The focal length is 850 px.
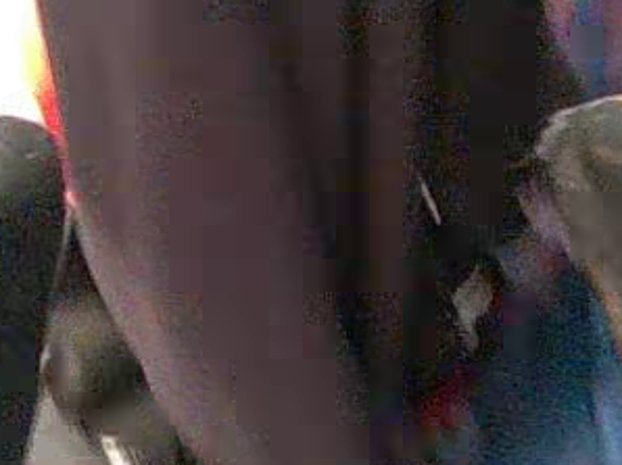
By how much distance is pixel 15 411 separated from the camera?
7.2cm

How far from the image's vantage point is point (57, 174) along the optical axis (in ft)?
0.29

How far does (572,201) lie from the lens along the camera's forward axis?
97 mm

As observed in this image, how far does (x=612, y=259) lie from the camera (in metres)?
0.09

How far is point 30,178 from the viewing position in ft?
0.26
